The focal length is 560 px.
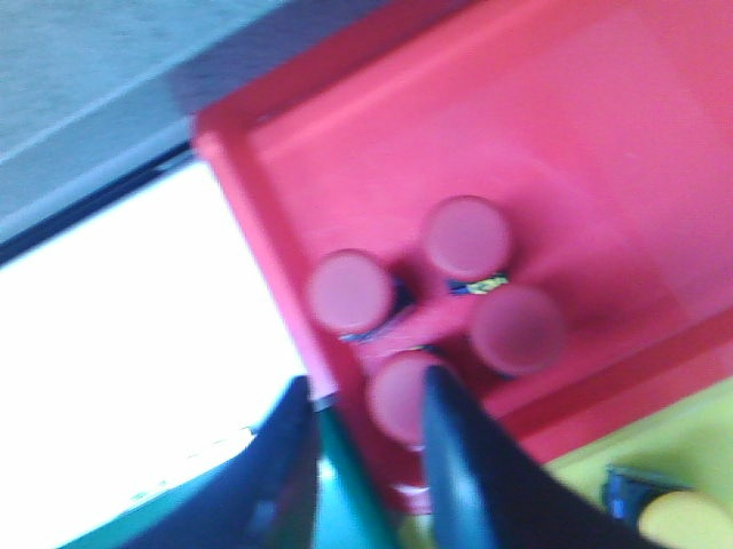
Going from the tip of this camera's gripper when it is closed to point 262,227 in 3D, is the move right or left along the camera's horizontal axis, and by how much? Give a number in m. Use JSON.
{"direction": "left", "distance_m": 0.058}

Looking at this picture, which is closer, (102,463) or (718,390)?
(718,390)

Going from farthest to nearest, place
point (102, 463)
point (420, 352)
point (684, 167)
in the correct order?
1. point (102, 463)
2. point (684, 167)
3. point (420, 352)

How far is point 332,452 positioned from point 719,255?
0.707 feet

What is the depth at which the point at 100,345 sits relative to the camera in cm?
34.4

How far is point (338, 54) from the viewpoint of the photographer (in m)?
0.314

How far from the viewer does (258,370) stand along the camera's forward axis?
32.5cm

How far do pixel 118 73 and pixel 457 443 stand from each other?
0.237 m

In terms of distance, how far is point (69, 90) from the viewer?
260 millimetres

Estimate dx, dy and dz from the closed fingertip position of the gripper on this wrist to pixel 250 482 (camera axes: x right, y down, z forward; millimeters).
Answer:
(-18, -2, -40)

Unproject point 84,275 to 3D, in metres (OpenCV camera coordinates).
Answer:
(-0.173, 0.008, 0.353)

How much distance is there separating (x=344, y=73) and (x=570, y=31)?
129 mm

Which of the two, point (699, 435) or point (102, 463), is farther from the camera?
point (102, 463)

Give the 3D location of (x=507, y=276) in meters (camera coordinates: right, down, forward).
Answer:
(0.078, 0.008, 0.304)

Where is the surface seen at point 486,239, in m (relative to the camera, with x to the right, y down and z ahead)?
(0.051, -0.009, 0.235)

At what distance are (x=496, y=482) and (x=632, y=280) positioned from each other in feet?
0.812

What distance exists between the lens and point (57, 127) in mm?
258

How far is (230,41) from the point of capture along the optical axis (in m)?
0.256

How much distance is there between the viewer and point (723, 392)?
280mm

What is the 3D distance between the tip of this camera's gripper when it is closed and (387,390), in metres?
0.117

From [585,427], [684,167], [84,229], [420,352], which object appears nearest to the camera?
[420,352]

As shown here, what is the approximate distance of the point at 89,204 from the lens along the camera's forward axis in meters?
0.356

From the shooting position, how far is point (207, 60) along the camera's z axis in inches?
10.20

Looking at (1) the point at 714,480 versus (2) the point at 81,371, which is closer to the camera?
(1) the point at 714,480

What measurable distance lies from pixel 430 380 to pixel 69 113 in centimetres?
22.5

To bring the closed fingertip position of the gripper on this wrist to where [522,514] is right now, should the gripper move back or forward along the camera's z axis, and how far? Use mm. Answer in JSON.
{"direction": "back", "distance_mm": 49}

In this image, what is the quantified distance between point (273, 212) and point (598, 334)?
0.615ft
